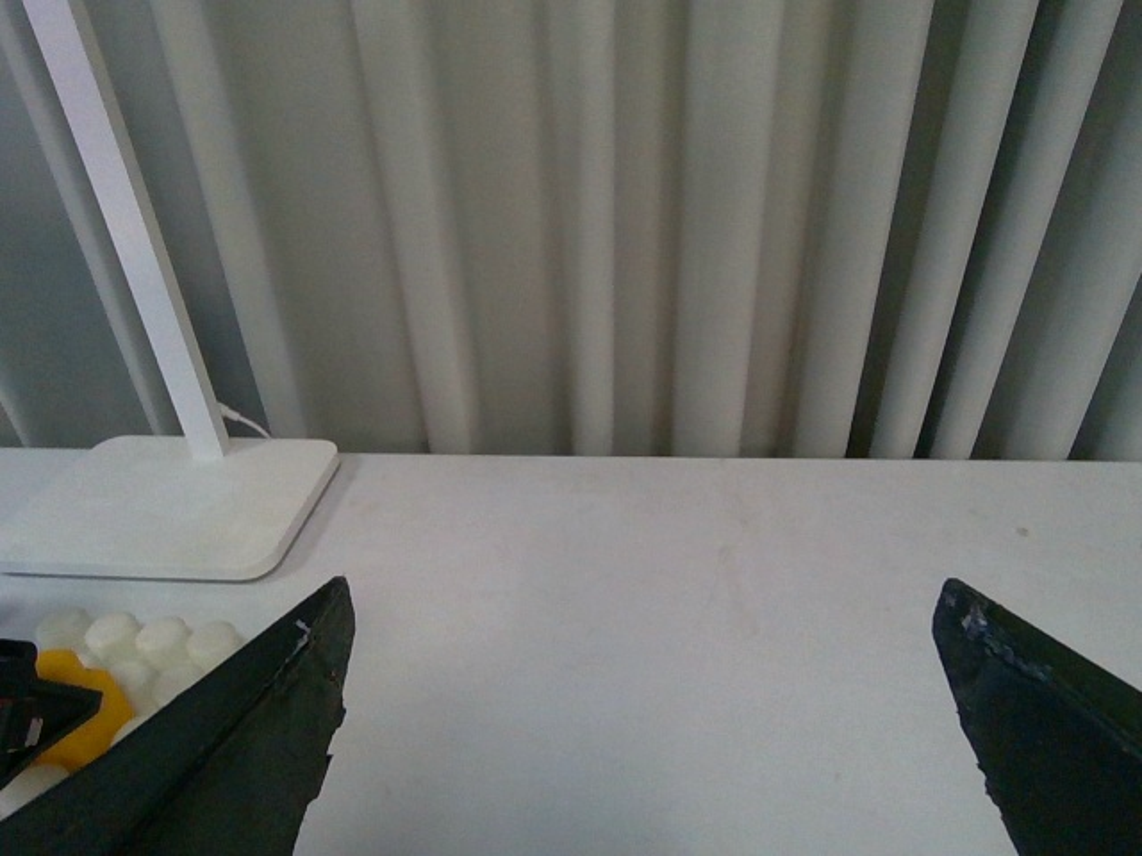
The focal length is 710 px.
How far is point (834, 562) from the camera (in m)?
0.471
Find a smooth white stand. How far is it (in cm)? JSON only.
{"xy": [172, 503], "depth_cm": 51.9}
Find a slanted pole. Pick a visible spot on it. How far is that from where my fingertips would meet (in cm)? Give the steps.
Where the fingertips would meet: pixel (627, 596), depth ~ 10.0 cm
Slanted pole: pixel (124, 214), depth ~ 46.3 cm
Ahead = object depth - fingertip depth = 46.3 - 10.0 = 36.3 cm
Right of the fingertips ~ -30.3 cm
Down from the fingertips ~ -16.9 cm
Straight-line distance = sqrt(ahead**2 + right**2 + down**2) = sqrt(36.3**2 + (-30.3)**2 + (-16.9)**2) = 50.2 cm
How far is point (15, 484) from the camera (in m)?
0.574
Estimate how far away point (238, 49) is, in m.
0.509
